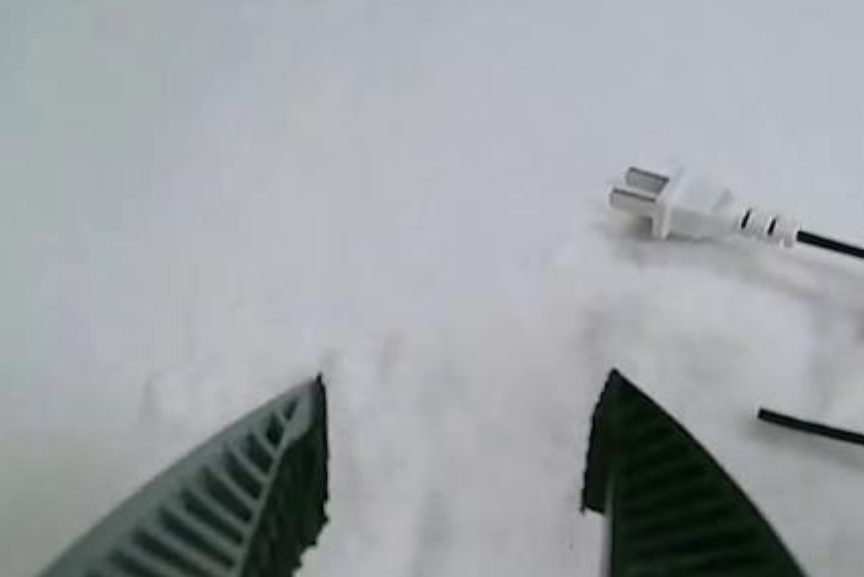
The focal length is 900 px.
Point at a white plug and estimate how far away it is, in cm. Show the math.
Location: (686, 206)
Edges: (609, 200), (767, 212)
Size in pixels = sqrt((767 - 609)^2 + (212 - 200)^2) = 158 px
Actual size ≈ 4.4 cm
Distance from the camera = focal length * actual size / size in pixels = 900 * 4.4 / 158 = 25.1 cm
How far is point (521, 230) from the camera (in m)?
0.28
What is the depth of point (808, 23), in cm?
32.3
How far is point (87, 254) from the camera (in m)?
0.29
